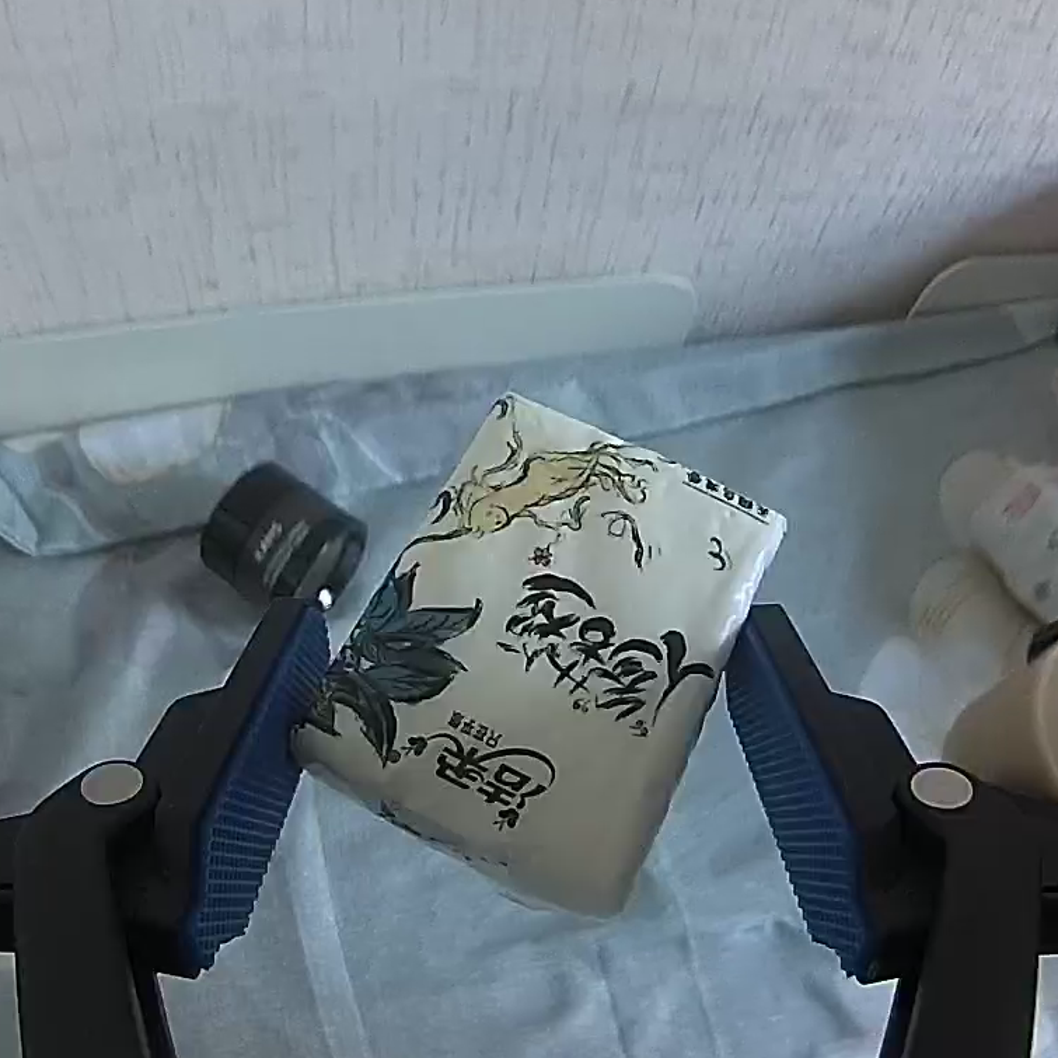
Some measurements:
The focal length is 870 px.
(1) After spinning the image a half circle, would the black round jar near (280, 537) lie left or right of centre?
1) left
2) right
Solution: 2
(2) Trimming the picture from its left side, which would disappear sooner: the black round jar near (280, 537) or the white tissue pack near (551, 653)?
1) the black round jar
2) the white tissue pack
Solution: 1
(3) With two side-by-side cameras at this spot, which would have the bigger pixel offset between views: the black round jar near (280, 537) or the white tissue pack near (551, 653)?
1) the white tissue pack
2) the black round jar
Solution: 1
